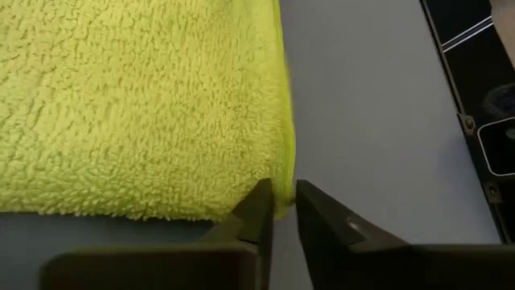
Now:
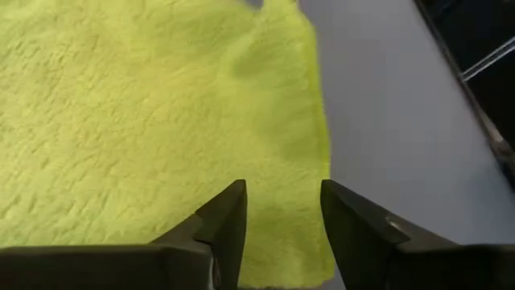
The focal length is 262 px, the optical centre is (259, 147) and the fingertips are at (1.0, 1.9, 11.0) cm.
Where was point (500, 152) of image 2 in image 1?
[466, 125]
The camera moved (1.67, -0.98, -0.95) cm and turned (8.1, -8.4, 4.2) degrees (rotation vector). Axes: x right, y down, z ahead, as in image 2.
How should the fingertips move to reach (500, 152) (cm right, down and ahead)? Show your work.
Same point in image 1: (466, 125)
Lens distortion: small
With the camera's turn undone = (466, 125) rotated by (-8.1, 8.4, -4.2) degrees = (534, 143)
Disparity in x = 534 − 500 = 34 px
Pixels from centre = 534 − 259 = 275 px
Depth = (focal length × move right − pixels from centre × move ahead) / disparity = (262 × 1.67 − 275 × (-0.95)) / 34 = (437.54 − (-261.25)) / 34 = 698.79 / 34 = 20.6 cm
Right of the camera ≈ 19.3 cm
Down from the camera ≈ 0.4 cm
Offset = (right, down, depth) − fingertips = (19.3, 0.4, 20.6) − (1.0, 1.9, 11.0) = (18.3, -1.5, 9.6) cm
Between the fingers? no
